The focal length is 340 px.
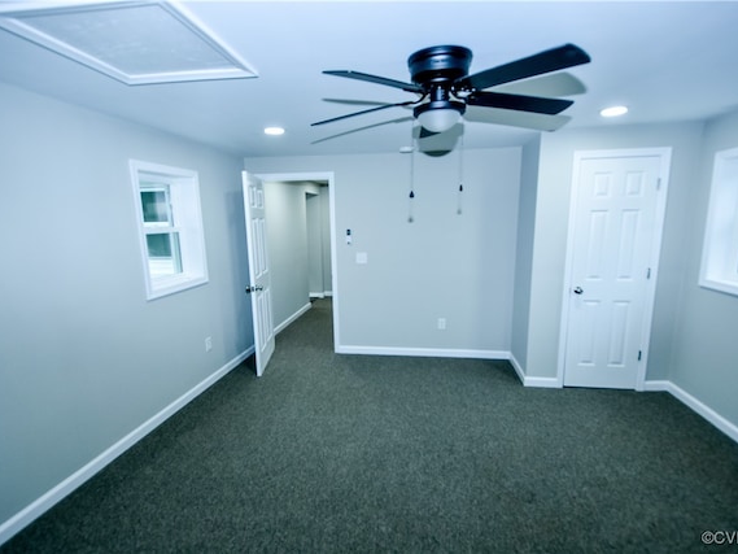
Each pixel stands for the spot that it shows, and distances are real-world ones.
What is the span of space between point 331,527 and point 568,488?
140cm

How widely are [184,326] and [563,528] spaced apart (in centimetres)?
301

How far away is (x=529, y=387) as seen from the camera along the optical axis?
3.25m

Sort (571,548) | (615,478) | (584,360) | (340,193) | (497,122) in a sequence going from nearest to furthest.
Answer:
(571,548) < (615,478) < (497,122) < (584,360) < (340,193)

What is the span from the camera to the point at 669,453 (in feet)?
7.59

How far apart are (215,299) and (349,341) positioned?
1.58m

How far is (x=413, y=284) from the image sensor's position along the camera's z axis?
3.90m

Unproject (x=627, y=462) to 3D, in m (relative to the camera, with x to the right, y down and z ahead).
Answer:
(1.69, 1.21, 2.24)

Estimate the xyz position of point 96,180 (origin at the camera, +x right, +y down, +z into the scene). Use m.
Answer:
(-1.74, -0.61, 2.18)

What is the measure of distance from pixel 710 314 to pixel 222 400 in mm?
4050

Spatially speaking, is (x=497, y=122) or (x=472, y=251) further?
(x=472, y=251)

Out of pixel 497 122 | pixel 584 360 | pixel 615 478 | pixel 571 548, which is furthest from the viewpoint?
pixel 584 360

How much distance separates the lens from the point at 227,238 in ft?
11.8

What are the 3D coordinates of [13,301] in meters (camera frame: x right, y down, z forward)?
(-1.81, 0.13, 1.74)

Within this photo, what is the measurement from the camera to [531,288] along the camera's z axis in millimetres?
3140

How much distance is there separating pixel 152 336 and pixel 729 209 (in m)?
4.50

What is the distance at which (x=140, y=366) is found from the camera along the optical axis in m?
2.53

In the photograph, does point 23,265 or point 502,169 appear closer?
point 23,265

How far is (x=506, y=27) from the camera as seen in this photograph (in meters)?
1.28

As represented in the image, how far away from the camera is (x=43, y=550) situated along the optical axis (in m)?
1.70

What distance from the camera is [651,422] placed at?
2.66m

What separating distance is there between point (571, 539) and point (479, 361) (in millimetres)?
2172

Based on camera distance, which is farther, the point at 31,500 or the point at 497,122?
the point at 497,122
